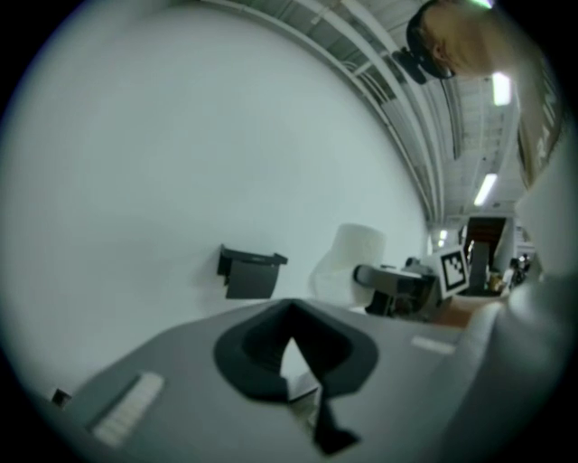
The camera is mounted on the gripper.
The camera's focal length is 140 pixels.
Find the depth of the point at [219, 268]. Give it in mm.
Somewhere near 375 mm.

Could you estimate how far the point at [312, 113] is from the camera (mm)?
About 540 mm.

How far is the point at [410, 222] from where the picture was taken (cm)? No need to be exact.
Roughly 153 cm from the viewpoint.

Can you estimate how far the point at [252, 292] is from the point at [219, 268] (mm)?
Roughly 127 mm in a straight line.

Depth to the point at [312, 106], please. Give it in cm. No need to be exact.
I'd estimate 54 cm.

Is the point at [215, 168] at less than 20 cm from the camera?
nope

